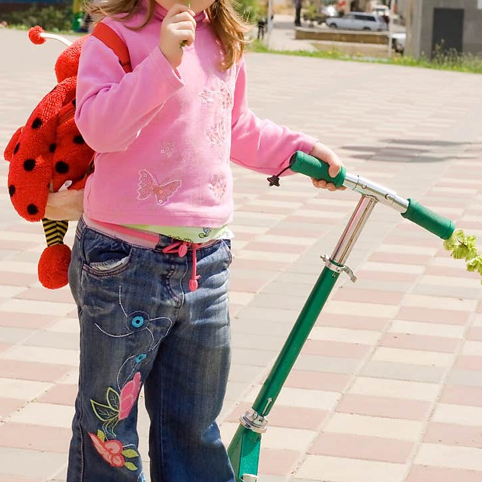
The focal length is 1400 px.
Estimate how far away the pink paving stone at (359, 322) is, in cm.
616.8
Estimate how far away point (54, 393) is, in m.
4.801
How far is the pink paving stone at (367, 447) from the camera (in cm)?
441.8
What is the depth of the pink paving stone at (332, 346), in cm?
568.0
